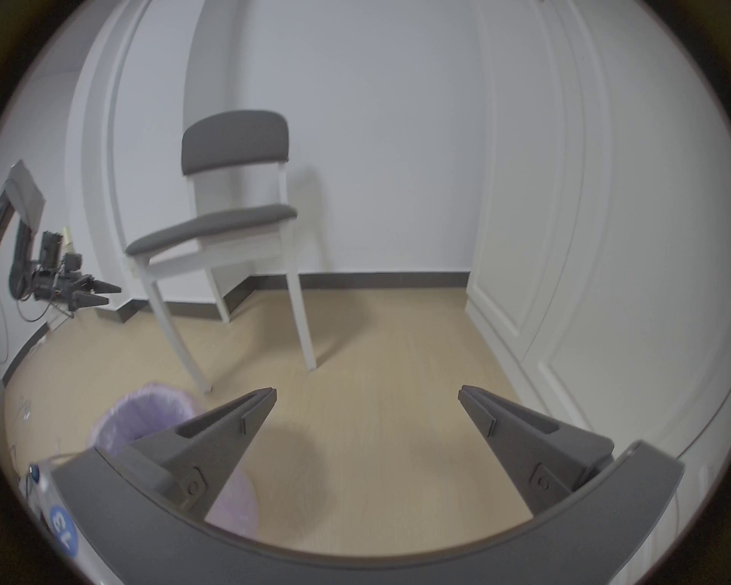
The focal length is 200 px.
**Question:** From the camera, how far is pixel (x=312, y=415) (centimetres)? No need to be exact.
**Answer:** ~42 centimetres

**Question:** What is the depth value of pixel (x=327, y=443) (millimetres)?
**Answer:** ~363 millimetres

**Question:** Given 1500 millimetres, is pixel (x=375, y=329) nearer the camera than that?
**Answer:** yes

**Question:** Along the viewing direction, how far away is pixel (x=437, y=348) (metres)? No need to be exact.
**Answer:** ~0.62 metres

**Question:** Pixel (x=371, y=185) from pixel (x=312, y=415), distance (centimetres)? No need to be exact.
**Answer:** ~84 centimetres

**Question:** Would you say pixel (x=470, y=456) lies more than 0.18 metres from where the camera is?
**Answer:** yes

